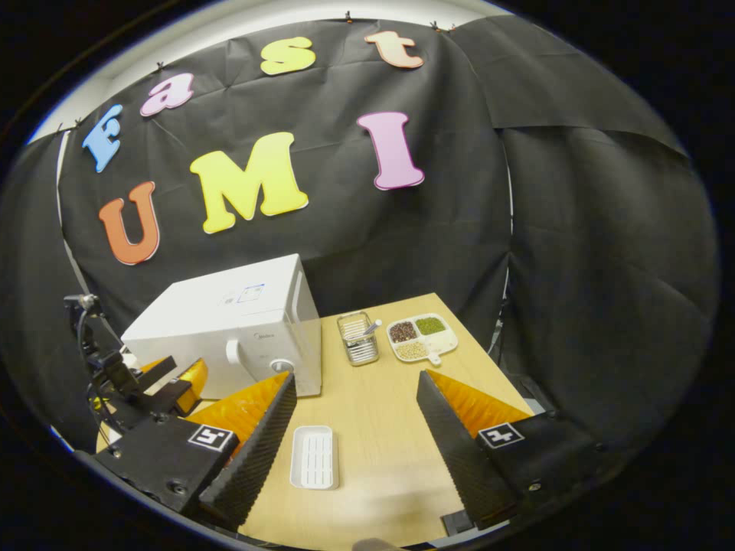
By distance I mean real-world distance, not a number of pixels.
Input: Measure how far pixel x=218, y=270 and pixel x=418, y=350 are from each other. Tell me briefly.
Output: Somewhere around 69.4 centimetres.
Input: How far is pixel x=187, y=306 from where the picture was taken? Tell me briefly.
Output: 42.9 centimetres.
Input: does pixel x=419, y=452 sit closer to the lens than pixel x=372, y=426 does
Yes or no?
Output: Yes
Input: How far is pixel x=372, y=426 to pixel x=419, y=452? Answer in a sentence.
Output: The distance is about 11.0 centimetres.
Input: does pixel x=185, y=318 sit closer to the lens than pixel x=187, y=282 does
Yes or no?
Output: Yes
